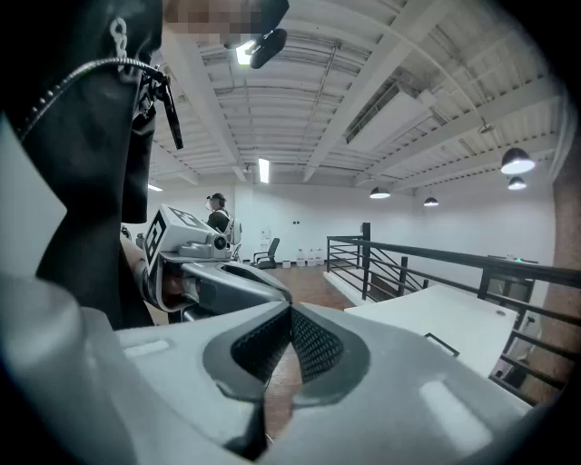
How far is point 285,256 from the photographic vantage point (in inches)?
163.69

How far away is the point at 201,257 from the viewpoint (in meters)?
0.15

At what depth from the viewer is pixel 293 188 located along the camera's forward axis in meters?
4.20

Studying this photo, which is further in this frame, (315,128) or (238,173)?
(238,173)

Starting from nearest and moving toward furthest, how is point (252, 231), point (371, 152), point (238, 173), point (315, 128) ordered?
point (315, 128) → point (371, 152) → point (238, 173) → point (252, 231)

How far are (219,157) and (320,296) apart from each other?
395.8 cm

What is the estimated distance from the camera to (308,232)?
4.25m

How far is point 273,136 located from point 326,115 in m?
1.09

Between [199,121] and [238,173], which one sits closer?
[199,121]

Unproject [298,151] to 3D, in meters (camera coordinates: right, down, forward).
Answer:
(0.151, -1.909, 2.913)

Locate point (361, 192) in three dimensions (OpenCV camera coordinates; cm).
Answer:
(248.1, -141.4, 443.3)

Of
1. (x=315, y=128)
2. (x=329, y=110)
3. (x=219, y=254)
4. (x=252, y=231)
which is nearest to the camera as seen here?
(x=219, y=254)

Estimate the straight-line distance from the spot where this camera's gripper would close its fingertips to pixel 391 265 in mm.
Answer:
1695

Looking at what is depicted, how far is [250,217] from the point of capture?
3840 millimetres

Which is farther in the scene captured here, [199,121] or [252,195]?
[252,195]

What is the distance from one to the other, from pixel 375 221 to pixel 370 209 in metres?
0.46

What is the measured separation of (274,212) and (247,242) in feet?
3.93

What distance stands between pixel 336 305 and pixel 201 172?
4.92 meters

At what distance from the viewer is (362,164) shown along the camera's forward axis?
3.46 meters

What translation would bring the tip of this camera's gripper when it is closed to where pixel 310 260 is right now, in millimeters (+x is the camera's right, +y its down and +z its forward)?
(602, 799, 4059)

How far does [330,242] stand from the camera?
391.4 centimetres

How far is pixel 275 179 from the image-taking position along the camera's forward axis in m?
4.13

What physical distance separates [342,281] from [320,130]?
2.91m

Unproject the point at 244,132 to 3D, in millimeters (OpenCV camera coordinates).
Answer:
(-890, -1905, 2164)

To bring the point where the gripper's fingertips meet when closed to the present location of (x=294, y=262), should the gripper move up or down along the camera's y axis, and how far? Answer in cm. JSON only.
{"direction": "down", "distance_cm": 85.8}

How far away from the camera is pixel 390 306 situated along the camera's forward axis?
572 millimetres

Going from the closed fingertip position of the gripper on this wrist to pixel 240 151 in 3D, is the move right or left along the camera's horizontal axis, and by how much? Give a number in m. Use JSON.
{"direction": "left", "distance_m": 1.196}
